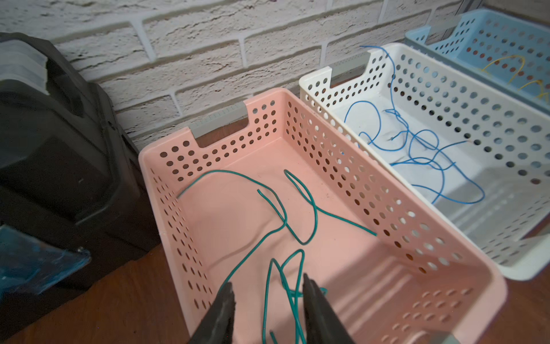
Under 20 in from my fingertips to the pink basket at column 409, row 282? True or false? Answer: True
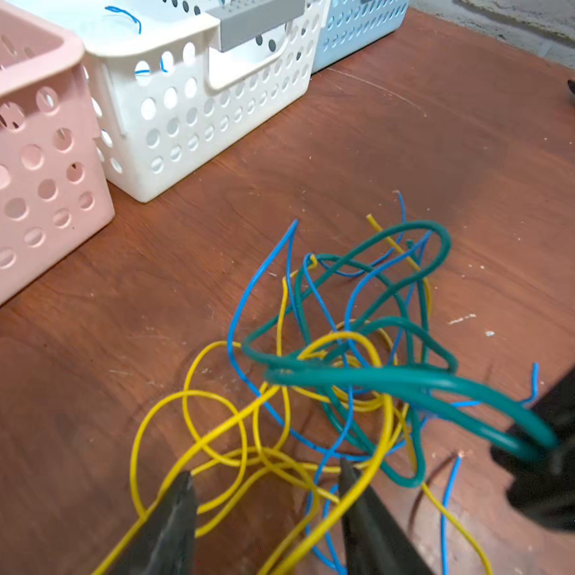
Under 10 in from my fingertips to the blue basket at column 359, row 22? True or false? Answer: False
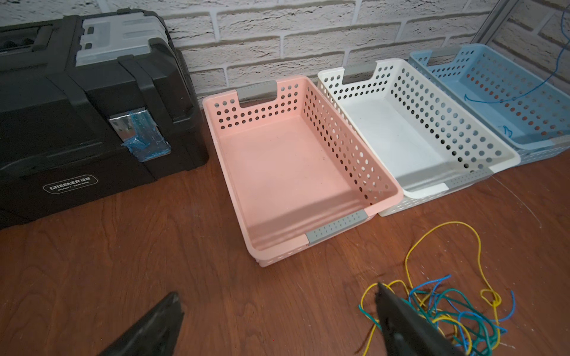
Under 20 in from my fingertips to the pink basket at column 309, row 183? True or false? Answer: True
